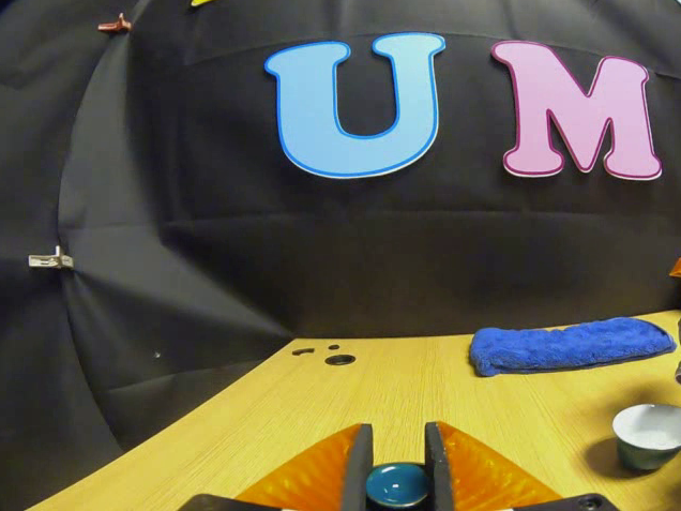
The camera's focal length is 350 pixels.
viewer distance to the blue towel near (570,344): 46.9 cm
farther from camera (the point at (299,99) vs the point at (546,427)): The point at (299,99)
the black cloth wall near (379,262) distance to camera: 67.4 cm
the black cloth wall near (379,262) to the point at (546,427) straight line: 46.1 cm
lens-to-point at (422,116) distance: 57.0 cm
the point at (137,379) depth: 56.9 cm
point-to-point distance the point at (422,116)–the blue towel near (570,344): 52.6 cm
